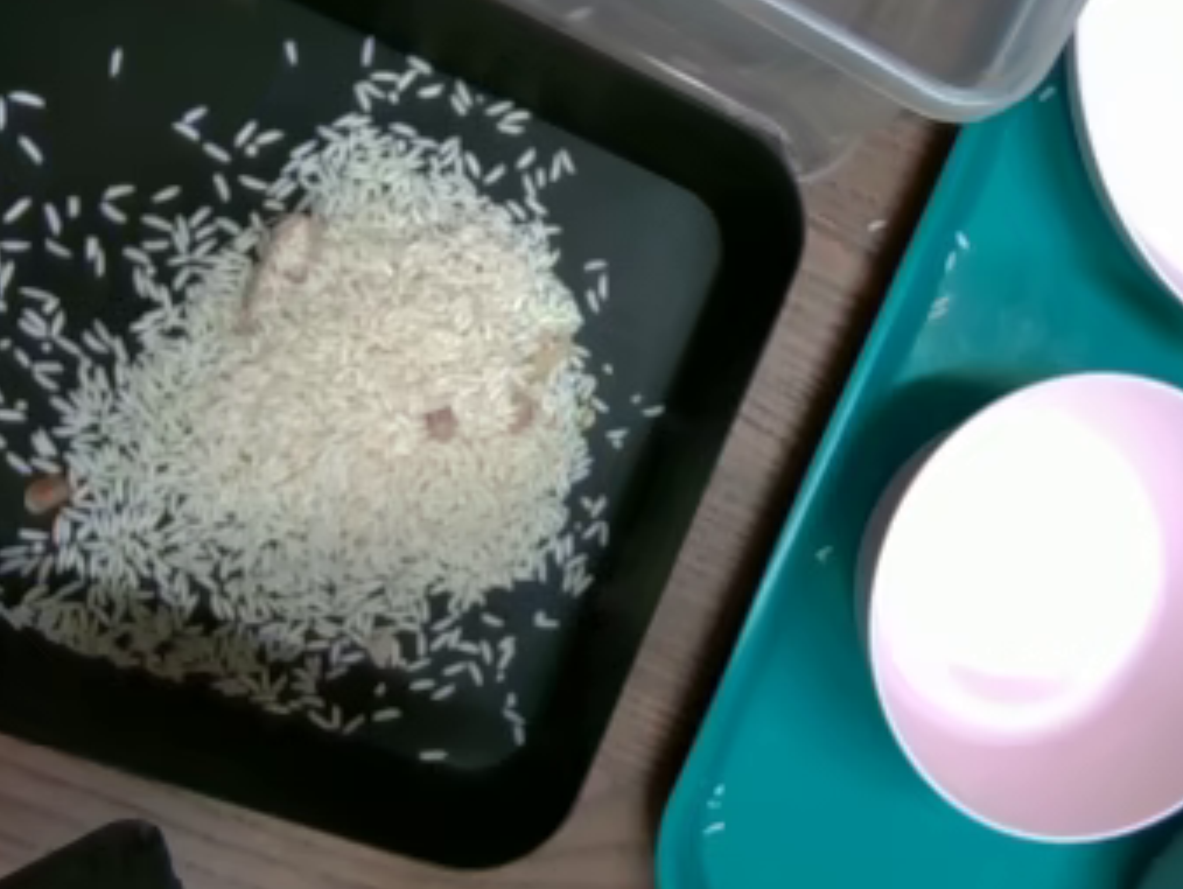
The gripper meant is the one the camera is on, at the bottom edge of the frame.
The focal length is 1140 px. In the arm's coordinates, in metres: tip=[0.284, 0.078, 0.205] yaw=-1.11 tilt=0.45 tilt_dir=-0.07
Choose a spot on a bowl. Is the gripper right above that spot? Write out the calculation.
Bowl: at (1079, 596)
Where the gripper would land: (532, 553)
Error right in the picture ≈ 0.154 m
Error up in the picture ≈ -0.014 m
Picture right, in the arm's axes = (cos(yaw), sin(yaw)) = (cos(-1.11), sin(-1.11)) = (0.445, -0.896)
Picture up, in the arm's axes = (-sin(yaw), cos(yaw)) = (0.896, 0.445)
Move = error right × picture right + error up × picture up = 0.154 × (0.445, -0.896) + (-0.014) × (0.896, 0.445) = (0.056, -0.144) m
Target = tip + move = (0.284, 0.078) + (0.056, -0.144) = (0.340, -0.066) m
Distance to move = √(0.056² + (-0.144)²) = 0.155 m
Lined up (within 0.02 m)? 0.155 ≥ 0.02, so no
